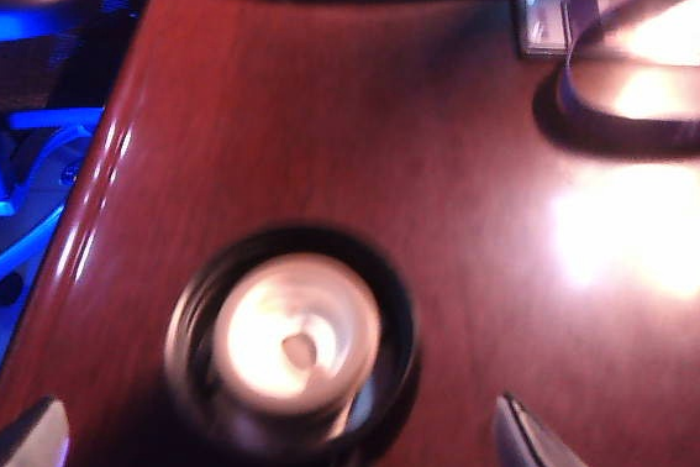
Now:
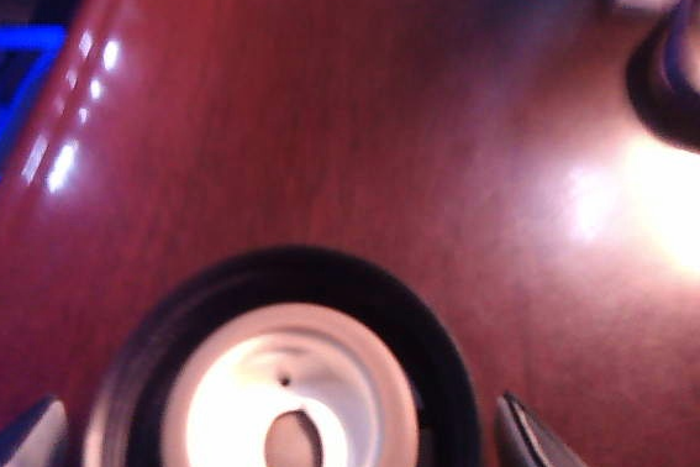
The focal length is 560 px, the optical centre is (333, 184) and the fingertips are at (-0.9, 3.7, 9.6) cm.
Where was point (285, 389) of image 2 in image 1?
[290, 320]
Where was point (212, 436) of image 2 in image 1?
[245, 345]
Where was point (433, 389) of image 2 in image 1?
[389, 315]
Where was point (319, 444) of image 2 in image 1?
[314, 347]
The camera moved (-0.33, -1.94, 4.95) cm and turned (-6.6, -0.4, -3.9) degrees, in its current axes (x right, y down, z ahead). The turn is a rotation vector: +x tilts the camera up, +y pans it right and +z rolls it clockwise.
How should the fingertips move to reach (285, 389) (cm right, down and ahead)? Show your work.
Same point in image 1: (290, 320)
Lens distortion: small
Without the rotation = (290, 320) rotated by (6.6, 0.4, 3.9) degrees = (288, 250)
Shift in y = 250 − 389 = -139 px
Pixels from centre = 250 − 184 = 66 px
Depth = (focal length × move down − pixels from centre × move ahead) / shift = (560 × (-1.94) − 66 × 4.95) / (-139) = (-1086.4 − 326.7) / (-139) = -1413.1 / (-139) = 10.2 cm
Right of the camera = (x − centre x) × depth / focal length = (285 − 333) × 10.2 / 560 = -0.9 cm
Down from the camera = (y − centre y) × depth / focal length = (389 − 184) × 10.2 / 560 = 3.7 cm
From the fingertips = (right, down, depth) − fingertips = (-0.9, 3.7, 10.2) − (-0.9, 3.7, 9.6) = (0.0, 0.0, 0.6) cm
Would the fingertips close on that exact spot? maybe
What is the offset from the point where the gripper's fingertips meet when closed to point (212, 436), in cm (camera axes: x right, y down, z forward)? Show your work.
Same point in image 1: (245, 345)
Lens distortion: small
Without the rotation = (245, 345) rotated by (6.6, 0.4, 3.9) degrees = (243, 271)
Shift in y = 271 − 436 = -165 px
Pixels from centre = 271 − 184 = 87 px
Depth = (focal length × move down − pixels from centre × move ahead) / shift = (560 × (-1.94) − 87 × 4.95) / (-165) = (-1086.4 − 430.65) / (-165) = -1517.05 / (-165) = 9.2 cm
Right of the camera = (x − centre x) × depth / focal length = (212 − 333) × 9.2 / 560 = -2.0 cm
Down from the camera = (y − centre y) × depth / focal length = (436 − 184) × 9.2 / 560 = 4.1 cm
From the fingertips = (right, down, depth) − fingertips = (-2.0, 4.1, 9.2) − (-0.9, 3.7, 9.6) = (-1.1, 0.4, -0.4) cm
Would the fingertips close on that exact spot? yes
